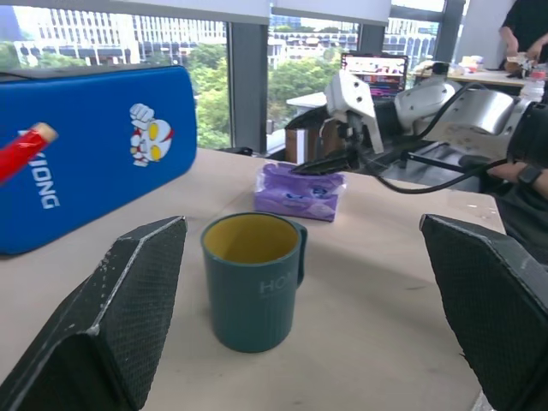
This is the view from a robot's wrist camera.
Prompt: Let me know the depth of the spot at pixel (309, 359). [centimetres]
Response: 26.9 centimetres

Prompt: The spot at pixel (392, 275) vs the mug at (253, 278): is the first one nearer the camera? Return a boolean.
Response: false

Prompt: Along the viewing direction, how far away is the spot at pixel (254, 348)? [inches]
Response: 10.6 inches

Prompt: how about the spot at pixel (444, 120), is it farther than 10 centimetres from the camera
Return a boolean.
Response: true

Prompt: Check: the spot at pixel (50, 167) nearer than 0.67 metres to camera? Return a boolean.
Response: true

